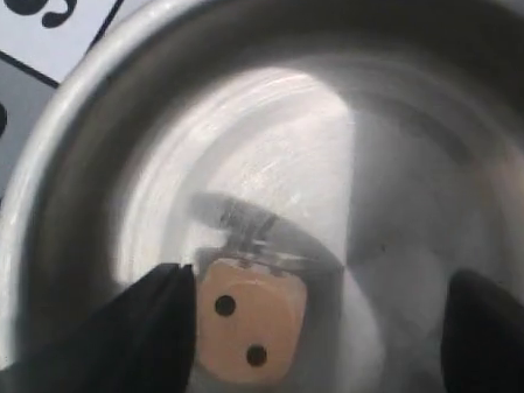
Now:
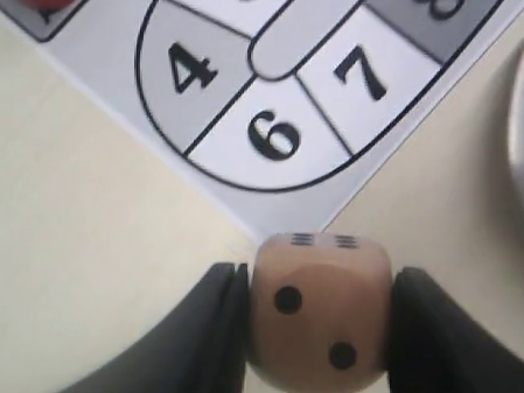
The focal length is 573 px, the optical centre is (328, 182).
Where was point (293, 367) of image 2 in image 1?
on the gripper
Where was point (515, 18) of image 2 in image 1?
hidden
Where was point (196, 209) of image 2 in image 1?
out of view
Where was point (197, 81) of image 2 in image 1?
out of view
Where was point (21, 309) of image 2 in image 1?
out of view
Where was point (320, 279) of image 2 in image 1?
moved
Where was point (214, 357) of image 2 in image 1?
on the gripper
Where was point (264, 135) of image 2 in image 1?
out of view
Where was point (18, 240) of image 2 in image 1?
out of view
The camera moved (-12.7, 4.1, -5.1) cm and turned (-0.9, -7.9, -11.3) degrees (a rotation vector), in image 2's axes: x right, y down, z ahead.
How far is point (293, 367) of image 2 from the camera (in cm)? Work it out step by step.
In image 1: it moves with the camera, so can't triangulate
Estimated depth: about 7.7 cm
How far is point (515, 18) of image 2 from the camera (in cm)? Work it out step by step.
In image 1: hidden, so can't triangulate
Estimated depth: about 24.1 cm
